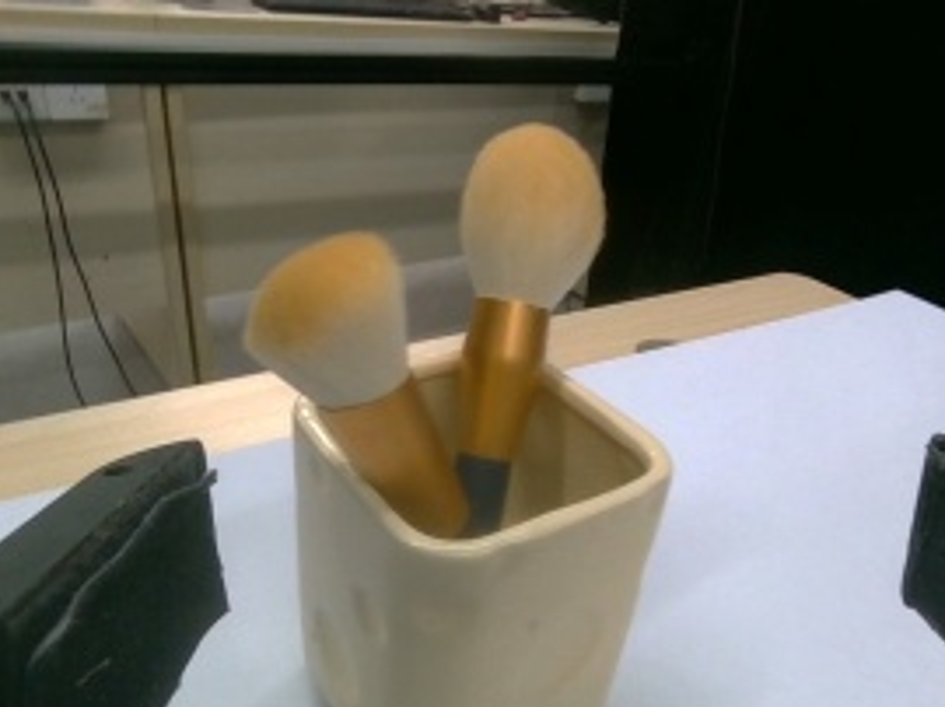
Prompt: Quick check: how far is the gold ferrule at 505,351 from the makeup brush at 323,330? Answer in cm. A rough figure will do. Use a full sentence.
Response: Measured point to point, the gold ferrule at 505,351 and the makeup brush at 323,330 are 8 cm apart.

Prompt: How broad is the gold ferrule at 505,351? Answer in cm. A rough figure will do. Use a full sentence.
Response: Side to side, the width of the gold ferrule at 505,351 is about 2 cm.

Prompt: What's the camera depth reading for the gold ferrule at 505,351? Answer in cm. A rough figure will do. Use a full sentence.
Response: The camera sees the gold ferrule at 505,351 at a depth of 21 cm.

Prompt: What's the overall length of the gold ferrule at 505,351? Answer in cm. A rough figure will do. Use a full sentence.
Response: The longest measurement of the gold ferrule at 505,351 is around 4 cm.

